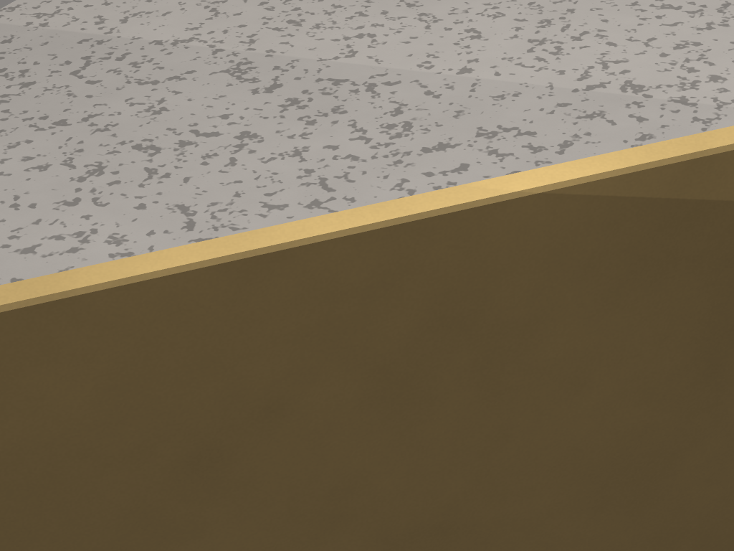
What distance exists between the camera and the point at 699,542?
455mm

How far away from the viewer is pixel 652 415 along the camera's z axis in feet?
1.333

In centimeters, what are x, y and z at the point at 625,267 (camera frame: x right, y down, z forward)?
(6.1, -0.2, 36.5)

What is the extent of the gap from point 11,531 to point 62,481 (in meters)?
0.019

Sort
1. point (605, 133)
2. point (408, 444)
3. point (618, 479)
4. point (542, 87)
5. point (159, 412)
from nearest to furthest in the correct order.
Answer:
1. point (159, 412)
2. point (408, 444)
3. point (618, 479)
4. point (605, 133)
5. point (542, 87)

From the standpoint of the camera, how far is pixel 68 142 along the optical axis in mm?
877

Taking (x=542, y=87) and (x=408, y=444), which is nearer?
(x=408, y=444)

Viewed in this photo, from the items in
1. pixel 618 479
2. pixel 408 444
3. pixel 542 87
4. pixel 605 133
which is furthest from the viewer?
pixel 542 87

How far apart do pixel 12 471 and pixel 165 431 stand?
35mm

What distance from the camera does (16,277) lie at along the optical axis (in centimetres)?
74.5

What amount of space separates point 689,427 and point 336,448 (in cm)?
10.3

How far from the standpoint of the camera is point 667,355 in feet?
1.286

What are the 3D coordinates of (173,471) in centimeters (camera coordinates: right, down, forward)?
(-4.5, 4.6, 36.0)

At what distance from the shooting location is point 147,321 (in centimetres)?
32.6

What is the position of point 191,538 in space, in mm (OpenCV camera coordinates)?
(-43, 64, 377)

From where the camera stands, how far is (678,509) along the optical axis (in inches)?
17.29

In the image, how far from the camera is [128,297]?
1.051 ft

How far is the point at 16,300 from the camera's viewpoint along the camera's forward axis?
31.3 centimetres

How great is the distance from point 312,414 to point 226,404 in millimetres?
23

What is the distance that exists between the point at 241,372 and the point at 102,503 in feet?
0.156

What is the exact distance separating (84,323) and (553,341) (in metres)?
0.116

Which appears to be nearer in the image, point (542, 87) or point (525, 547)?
point (525, 547)
